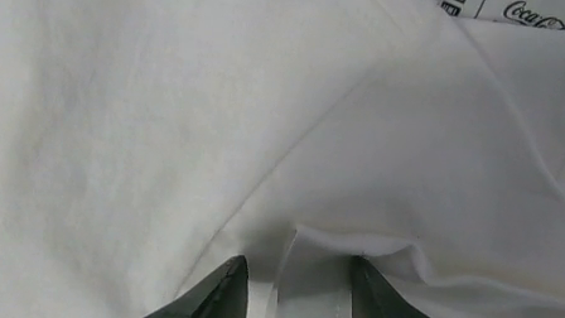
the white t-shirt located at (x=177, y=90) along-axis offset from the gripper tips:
3.6cm
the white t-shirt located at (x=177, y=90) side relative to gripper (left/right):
left
